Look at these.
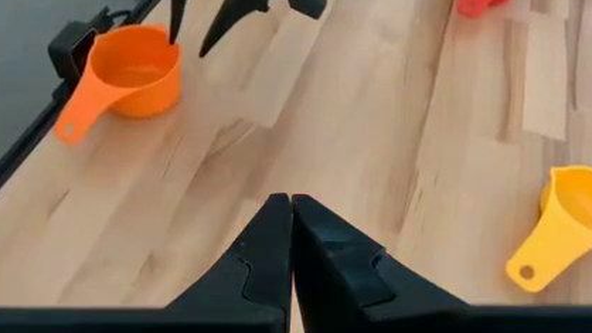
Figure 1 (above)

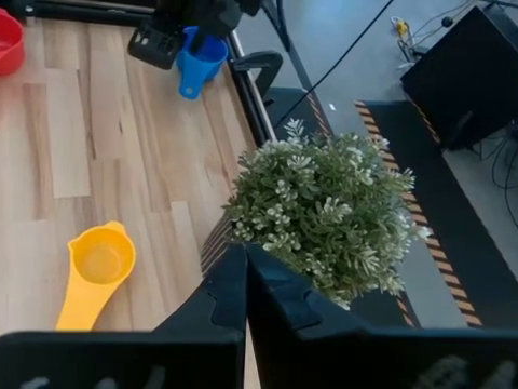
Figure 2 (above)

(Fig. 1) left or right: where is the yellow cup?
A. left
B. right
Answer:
B
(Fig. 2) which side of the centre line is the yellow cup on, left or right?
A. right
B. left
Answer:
B
